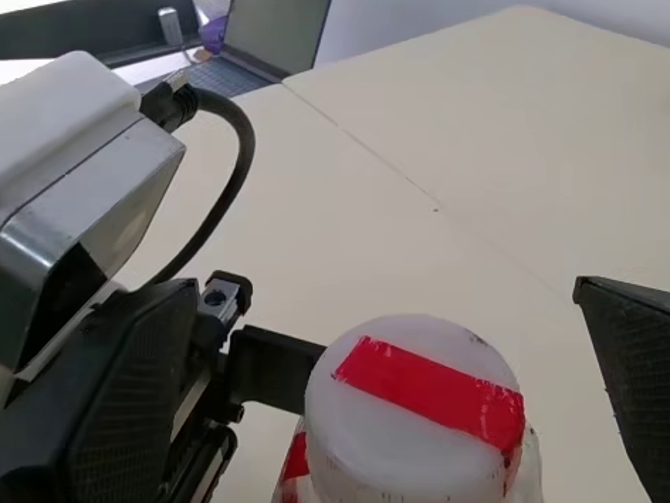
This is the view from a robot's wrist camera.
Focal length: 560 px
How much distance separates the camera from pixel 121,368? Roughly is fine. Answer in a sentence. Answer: I'd say 7 cm.
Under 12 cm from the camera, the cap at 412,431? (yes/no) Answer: Yes
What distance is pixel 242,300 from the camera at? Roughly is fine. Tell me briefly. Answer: About 16 cm.
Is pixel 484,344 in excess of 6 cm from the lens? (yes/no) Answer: Yes
